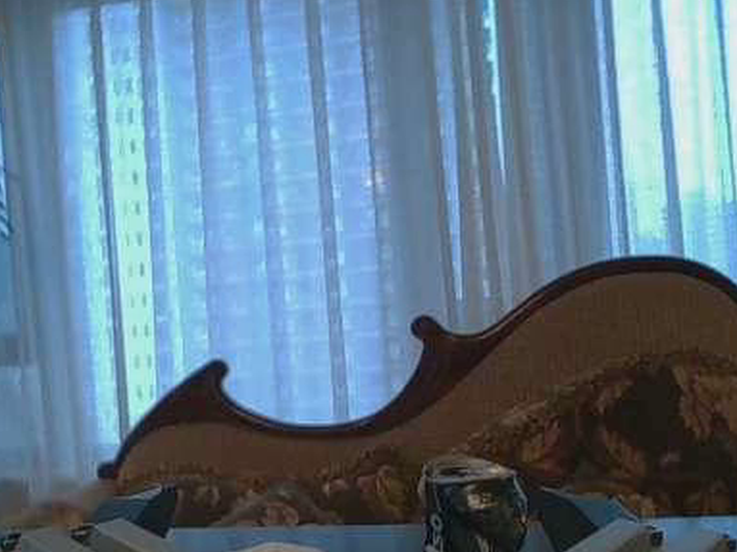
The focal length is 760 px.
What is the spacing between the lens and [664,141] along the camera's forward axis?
96.66 inches

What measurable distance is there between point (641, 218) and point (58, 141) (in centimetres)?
200.2

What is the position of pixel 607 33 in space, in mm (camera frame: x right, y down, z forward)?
(760, -772, 2499)

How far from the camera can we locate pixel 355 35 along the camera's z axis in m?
2.556

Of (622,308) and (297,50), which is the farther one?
(297,50)

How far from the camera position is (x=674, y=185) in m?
2.442

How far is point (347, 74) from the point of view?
255.2cm

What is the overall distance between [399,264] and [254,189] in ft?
1.815

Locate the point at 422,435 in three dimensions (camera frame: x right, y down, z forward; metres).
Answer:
(0.130, 0.387, 1.807)

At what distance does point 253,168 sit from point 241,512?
1317mm

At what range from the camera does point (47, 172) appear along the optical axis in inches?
104.18

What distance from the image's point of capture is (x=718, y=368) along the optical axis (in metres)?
1.552

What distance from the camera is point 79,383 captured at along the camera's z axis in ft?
8.498

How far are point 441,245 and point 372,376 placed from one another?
487 millimetres

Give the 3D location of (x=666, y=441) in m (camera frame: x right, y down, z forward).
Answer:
(0.593, 0.331, 1.508)

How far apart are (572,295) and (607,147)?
84.8 centimetres

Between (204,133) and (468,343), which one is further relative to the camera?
(204,133)

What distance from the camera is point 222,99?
8.487 ft

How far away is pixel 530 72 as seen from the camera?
8.276ft

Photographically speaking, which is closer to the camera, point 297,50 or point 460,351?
point 460,351

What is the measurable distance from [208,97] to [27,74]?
0.692 meters
